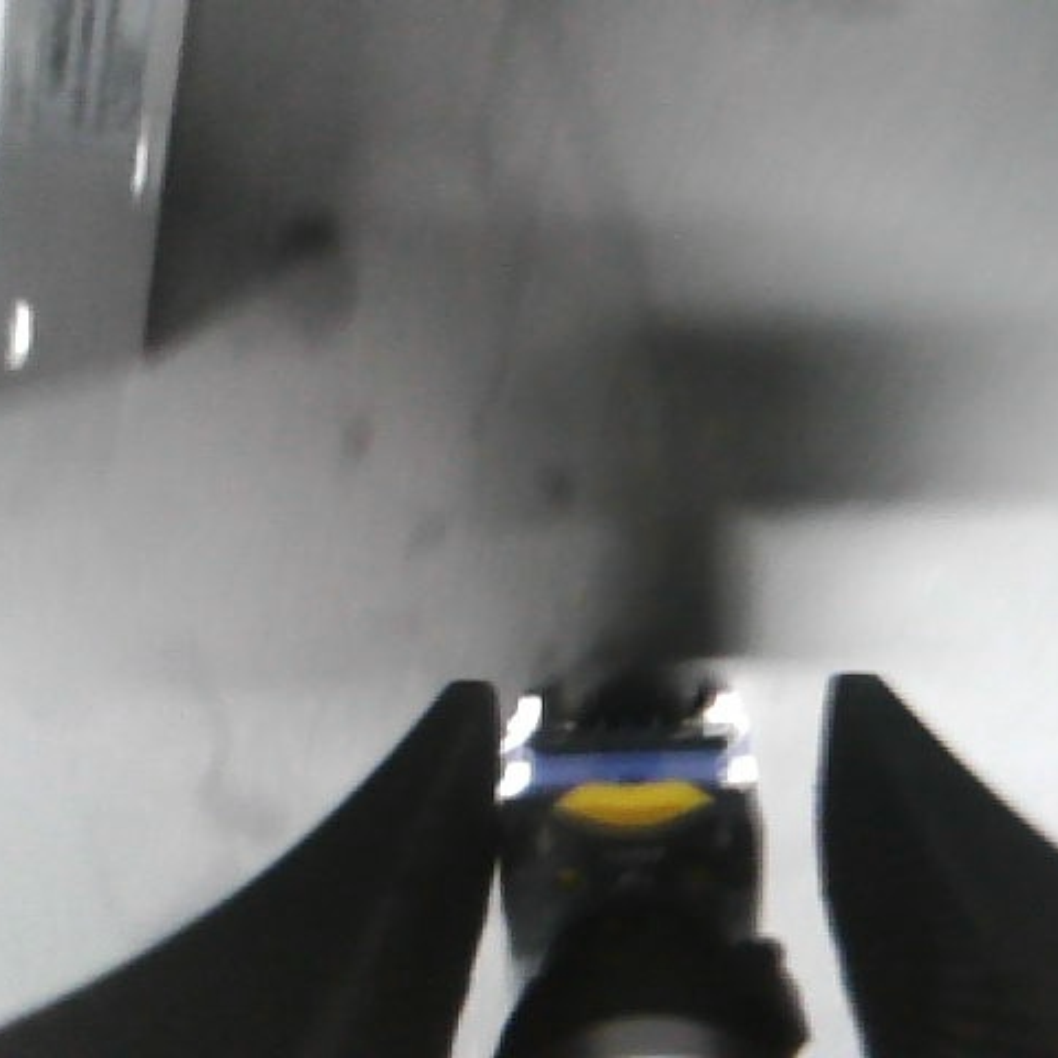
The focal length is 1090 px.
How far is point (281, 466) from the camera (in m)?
0.143
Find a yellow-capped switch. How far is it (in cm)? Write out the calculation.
Pixel: (627, 805)
Edges: (558, 807), (710, 802)
Apparent size = sqrt((710 - 558)^2 + (807 - 802)^2) = 152 px
Physical size ≈ 1.6 cm
Depth = focal length * physical size / apparent size = 1090 * 1.6 / 152 = 11.5 cm
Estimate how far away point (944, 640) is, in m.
0.154
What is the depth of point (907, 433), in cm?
14.8
